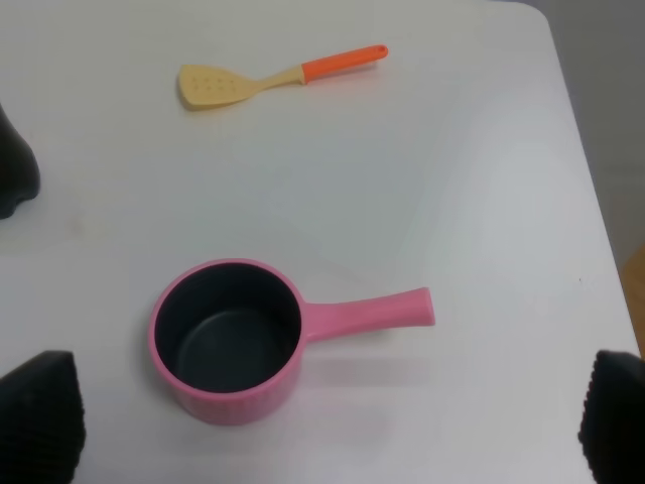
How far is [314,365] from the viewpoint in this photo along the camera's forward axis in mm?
380

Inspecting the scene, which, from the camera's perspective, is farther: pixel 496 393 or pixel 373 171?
pixel 373 171

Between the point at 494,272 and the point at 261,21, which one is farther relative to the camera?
the point at 261,21

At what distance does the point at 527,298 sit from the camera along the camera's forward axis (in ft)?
1.372

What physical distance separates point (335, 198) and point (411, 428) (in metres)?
0.182

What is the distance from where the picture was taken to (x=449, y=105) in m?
0.534

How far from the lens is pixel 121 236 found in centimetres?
43.7

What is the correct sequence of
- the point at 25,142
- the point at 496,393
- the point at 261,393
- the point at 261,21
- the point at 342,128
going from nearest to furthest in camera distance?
1. the point at 261,393
2. the point at 496,393
3. the point at 25,142
4. the point at 342,128
5. the point at 261,21

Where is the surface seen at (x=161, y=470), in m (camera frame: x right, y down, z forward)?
(-0.090, 0.126, 0.342)

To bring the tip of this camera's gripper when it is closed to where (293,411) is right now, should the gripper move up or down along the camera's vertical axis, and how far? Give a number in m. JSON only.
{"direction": "down", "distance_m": 0.070}

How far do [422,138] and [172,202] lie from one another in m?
0.208

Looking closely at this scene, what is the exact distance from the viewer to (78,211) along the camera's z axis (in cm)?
44.8

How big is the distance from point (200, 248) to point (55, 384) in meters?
0.330

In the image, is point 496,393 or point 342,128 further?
point 342,128

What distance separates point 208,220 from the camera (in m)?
0.449

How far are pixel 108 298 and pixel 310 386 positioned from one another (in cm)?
14.7

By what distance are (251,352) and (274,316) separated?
0.026m

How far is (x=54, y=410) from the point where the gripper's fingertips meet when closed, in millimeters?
51

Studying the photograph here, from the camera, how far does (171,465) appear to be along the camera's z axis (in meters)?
0.343

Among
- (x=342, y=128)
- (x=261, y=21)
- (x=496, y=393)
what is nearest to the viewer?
(x=496, y=393)

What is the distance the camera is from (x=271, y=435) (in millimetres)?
354

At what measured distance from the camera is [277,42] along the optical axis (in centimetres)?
57.5

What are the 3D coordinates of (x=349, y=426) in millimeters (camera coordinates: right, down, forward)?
(14, 107, 359)

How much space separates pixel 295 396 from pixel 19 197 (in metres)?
0.245

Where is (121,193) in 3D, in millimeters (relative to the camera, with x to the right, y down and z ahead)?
(-152, -37, 461)

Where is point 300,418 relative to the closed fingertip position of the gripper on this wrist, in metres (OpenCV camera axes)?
(-0.017, 0.073, 0.240)

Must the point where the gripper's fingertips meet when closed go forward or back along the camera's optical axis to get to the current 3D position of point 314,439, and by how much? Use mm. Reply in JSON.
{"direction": "forward", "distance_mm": 234}
